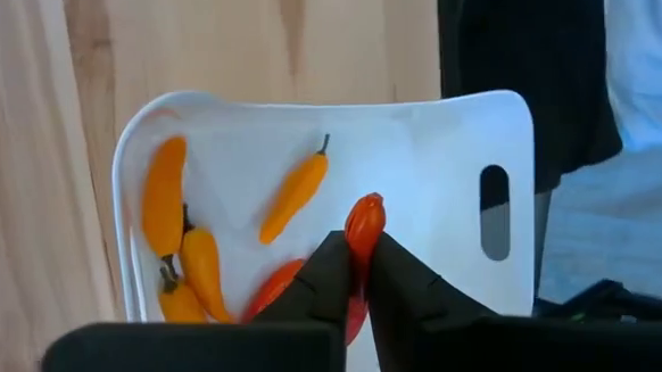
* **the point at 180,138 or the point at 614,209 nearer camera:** The point at 180,138
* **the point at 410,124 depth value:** 24.8 centimetres
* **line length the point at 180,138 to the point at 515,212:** 18.6 centimetres
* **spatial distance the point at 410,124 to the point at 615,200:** 182.9 centimetres
